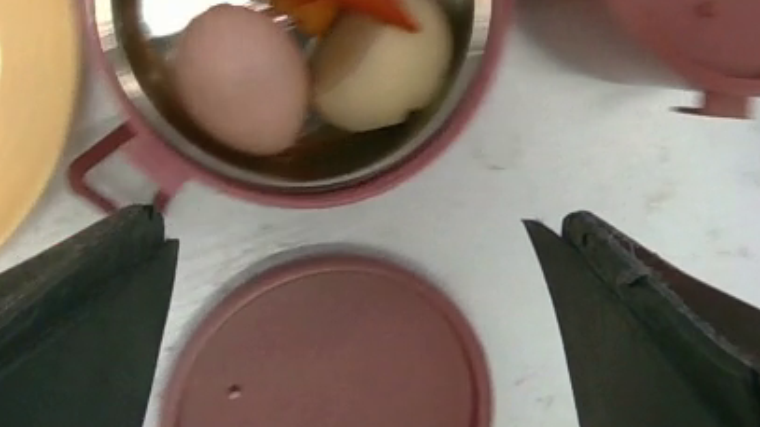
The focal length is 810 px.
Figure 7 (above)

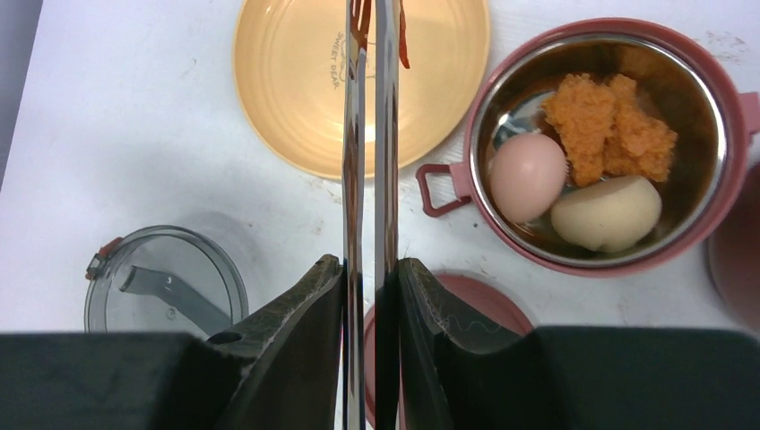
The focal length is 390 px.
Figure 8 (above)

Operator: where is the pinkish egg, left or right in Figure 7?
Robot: left
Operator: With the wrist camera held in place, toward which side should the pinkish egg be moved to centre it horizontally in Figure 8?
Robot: left
